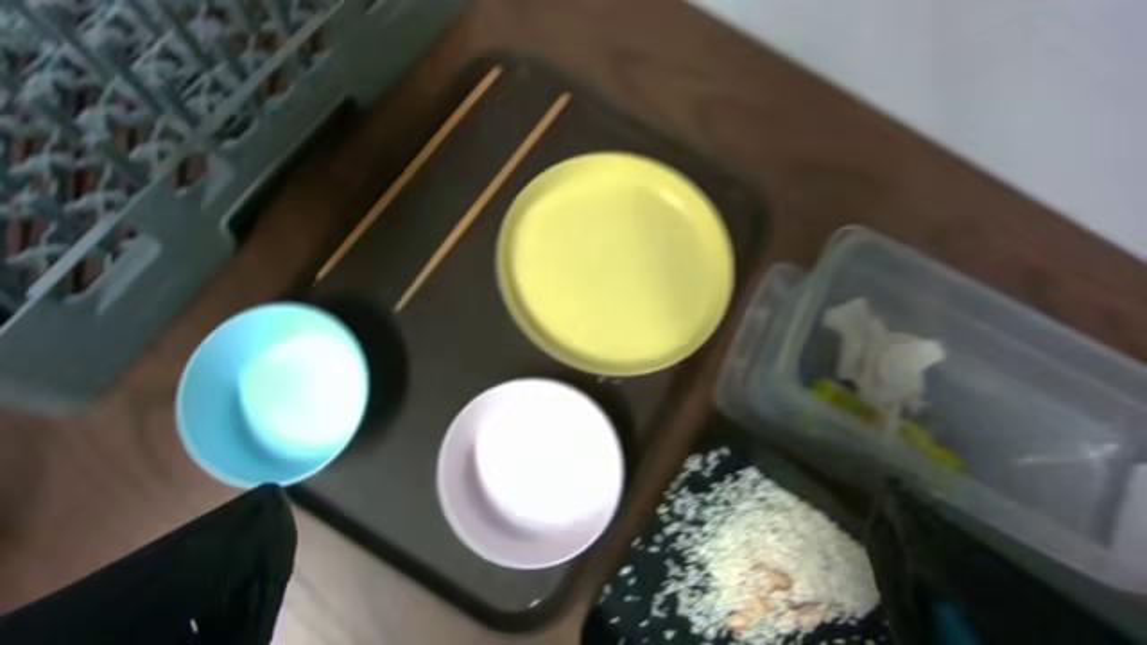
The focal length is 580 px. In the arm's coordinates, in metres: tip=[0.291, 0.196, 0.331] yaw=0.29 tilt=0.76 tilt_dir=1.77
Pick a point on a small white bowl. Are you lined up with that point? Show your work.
Small white bowl: at (531, 466)
Spot straight below the gripper: (525, 522)
Offset right in the picture ≈ 0.002 m
Offset up in the picture ≈ 0.039 m
Picture right, in the arm's axes = (cos(yaw), sin(yaw)) = (cos(0.29), sin(0.29)) = (0.958, 0.286)
Picture up, in the arm's axes = (-sin(yaw), cos(yaw)) = (-0.286, 0.958)
Move = offset right * picture right + offset up * picture up = 0.002 * (0.958, 0.286) + 0.039 * (-0.286, 0.958) = (-0.009, 0.038) m
Target = tip + move = (0.291, 0.196) + (-0.009, 0.038) = (0.282, 0.234) m
Distance to move = sqrt((-0.009)^2 + 0.038^2) = 0.039 m
Lined up (within 0.02 m)? 0.039 >= 0.02, so no
